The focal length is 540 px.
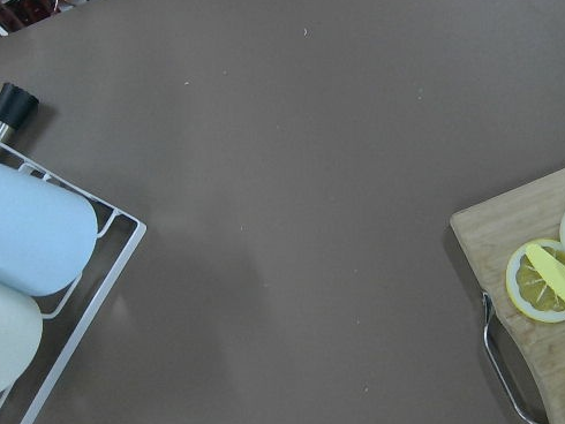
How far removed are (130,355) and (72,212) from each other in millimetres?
135

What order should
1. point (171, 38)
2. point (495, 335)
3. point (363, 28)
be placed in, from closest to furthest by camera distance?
1. point (495, 335)
2. point (363, 28)
3. point (171, 38)

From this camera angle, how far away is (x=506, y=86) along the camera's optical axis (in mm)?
444

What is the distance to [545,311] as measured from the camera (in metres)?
0.367

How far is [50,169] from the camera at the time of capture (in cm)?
49.8

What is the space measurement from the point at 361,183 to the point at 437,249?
3.21 inches

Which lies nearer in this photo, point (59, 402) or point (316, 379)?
point (316, 379)

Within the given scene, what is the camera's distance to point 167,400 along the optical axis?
0.419 m

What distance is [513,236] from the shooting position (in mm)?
390

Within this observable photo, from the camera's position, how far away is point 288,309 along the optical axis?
0.422 meters

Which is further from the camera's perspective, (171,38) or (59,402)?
(171,38)

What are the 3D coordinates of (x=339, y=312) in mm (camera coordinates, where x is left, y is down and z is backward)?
(-44, 78, -414)

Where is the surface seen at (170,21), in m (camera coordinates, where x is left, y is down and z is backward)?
(0.109, -0.185, -0.522)

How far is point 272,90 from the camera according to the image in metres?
0.482

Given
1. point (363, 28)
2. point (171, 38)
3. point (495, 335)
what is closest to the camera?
point (495, 335)

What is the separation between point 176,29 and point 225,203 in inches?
7.35

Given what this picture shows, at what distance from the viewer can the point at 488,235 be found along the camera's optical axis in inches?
15.51

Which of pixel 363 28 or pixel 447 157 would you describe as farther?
pixel 363 28

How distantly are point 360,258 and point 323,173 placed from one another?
0.261ft

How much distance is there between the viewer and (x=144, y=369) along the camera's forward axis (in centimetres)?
42.9

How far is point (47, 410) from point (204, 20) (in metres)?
0.366

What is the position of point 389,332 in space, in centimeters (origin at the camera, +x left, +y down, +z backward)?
(-8.1, 9.1, -40.3)

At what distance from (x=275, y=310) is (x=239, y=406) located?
0.245 feet
